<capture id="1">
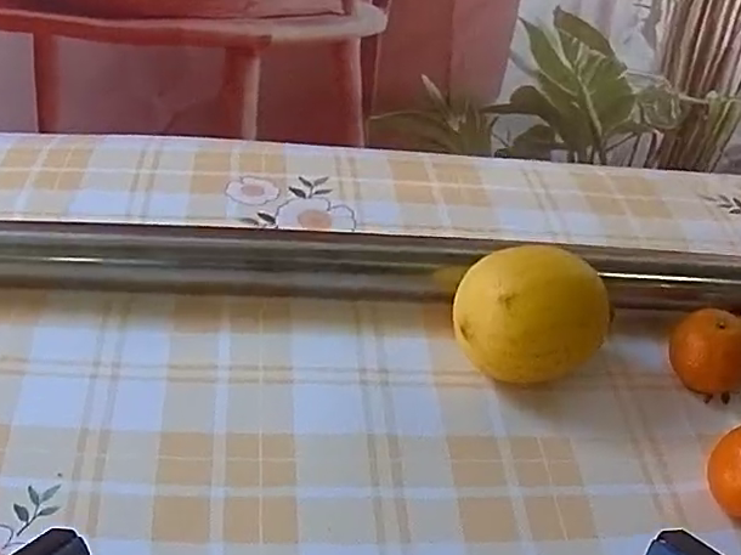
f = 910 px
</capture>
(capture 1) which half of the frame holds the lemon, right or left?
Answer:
right
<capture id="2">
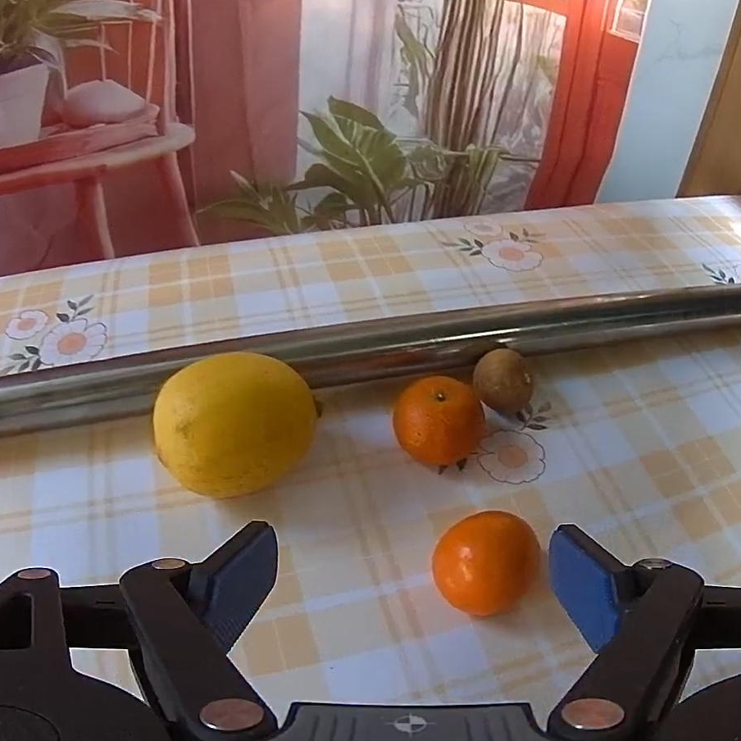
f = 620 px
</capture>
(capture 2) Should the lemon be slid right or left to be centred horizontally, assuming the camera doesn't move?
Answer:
right
